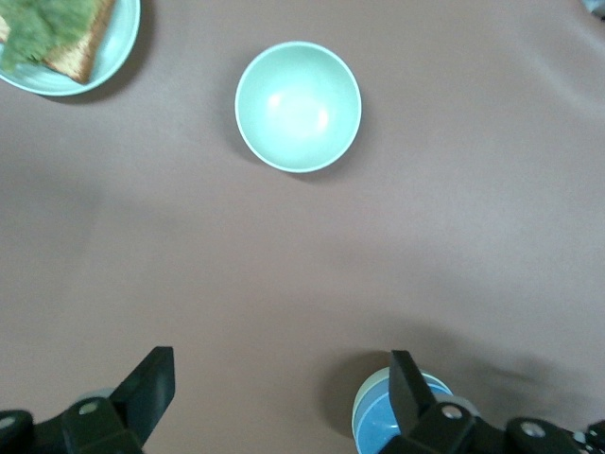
1. depth of the green bowl at column 297, row 96
Answer in a sentence.
I'd estimate 43.5 cm.
2. What does the green bowl at column 297, row 96 measure across? Tell me briefly.
Approximately 13.4 cm.
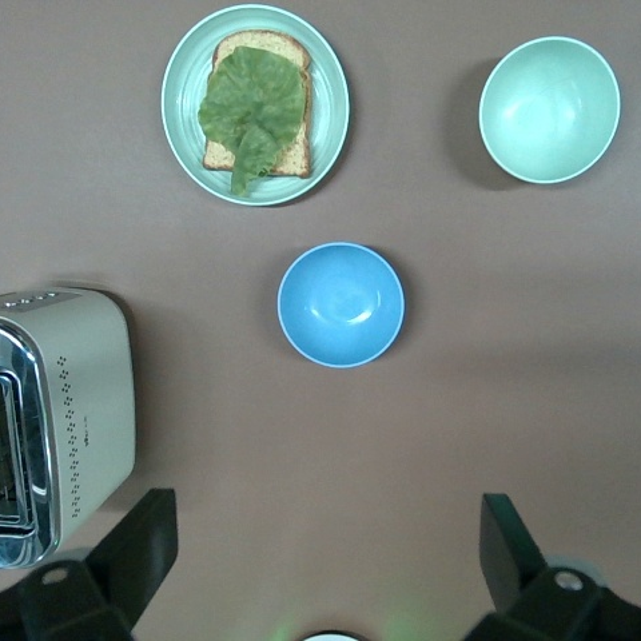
3. depth of the blue bowl at column 341, row 301
Answer in a sentence.
I'd estimate 59.5 cm.
4. What does the blue bowl at column 341, row 301 measure across? Tell me briefly.
Approximately 13.6 cm.
